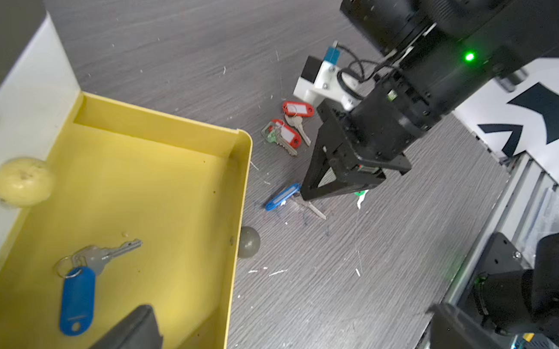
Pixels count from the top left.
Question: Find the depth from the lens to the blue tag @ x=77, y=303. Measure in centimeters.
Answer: 25.0 cm

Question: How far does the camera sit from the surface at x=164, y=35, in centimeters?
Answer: 39.5 cm

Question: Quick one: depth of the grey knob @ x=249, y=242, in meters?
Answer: 0.280 m

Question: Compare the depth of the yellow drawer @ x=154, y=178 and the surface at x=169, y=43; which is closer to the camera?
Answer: the yellow drawer @ x=154, y=178

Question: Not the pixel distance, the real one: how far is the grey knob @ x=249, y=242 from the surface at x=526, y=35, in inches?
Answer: 9.7 in

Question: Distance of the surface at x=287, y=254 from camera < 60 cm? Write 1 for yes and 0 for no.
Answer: 1

